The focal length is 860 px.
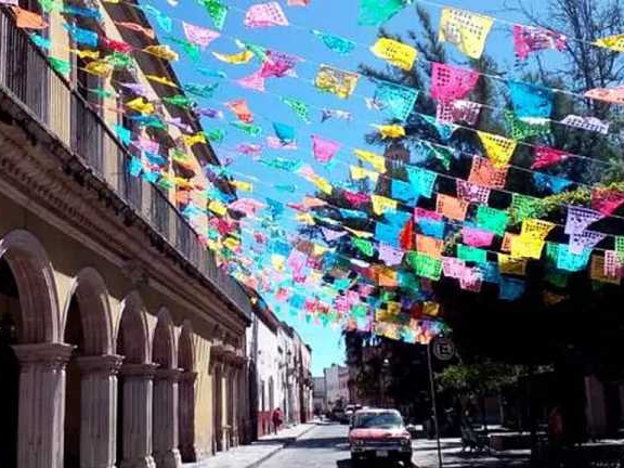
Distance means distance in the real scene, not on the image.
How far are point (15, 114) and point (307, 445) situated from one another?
86.3 ft

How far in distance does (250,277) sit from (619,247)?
1099 centimetres

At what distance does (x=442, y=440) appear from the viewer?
34.6 metres

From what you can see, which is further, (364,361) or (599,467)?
(364,361)

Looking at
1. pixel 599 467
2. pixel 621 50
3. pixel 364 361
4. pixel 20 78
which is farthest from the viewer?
pixel 364 361

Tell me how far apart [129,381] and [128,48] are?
25.8 ft

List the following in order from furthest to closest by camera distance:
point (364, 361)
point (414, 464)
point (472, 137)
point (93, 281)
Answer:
1. point (364, 361)
2. point (472, 137)
3. point (414, 464)
4. point (93, 281)

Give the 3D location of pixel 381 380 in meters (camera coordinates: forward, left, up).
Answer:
(47.69, -3.86, -8.12)

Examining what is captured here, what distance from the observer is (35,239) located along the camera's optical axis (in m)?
10.4

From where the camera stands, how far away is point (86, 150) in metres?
12.5

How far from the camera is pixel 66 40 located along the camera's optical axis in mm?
12607

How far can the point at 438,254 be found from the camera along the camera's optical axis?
1491 cm

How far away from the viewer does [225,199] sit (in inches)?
690

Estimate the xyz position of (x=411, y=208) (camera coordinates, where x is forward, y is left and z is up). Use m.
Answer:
(17.33, -1.99, 0.51)

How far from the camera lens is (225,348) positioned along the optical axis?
27.1 metres

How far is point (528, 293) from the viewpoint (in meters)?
15.5

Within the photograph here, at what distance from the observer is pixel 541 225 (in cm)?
1331

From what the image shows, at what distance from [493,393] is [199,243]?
17295 millimetres

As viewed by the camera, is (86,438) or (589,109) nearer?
(86,438)

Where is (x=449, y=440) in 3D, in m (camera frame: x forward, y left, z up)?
(34.16, -5.42, -8.16)

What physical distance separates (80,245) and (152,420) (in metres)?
6.36

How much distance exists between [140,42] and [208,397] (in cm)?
1088

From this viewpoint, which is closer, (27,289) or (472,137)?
(27,289)
